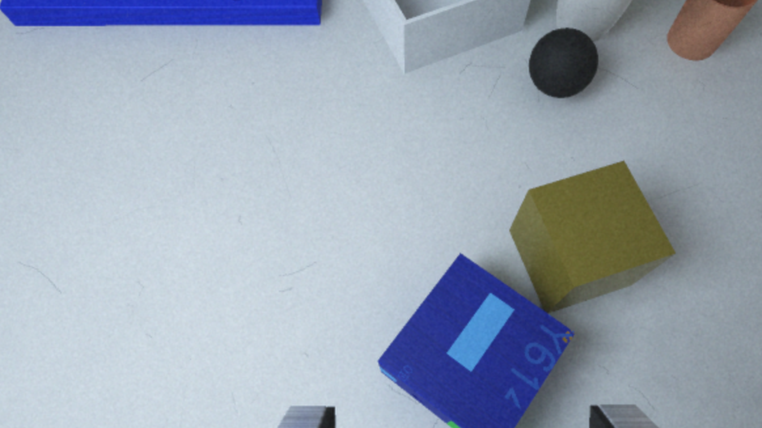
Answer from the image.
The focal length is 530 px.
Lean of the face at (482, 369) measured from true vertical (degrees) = 90
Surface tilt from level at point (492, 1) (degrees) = 89
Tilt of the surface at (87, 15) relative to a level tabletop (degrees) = 90
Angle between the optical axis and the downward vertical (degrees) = 24
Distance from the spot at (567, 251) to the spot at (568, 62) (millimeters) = 121
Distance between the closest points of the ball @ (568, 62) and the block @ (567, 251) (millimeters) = 65
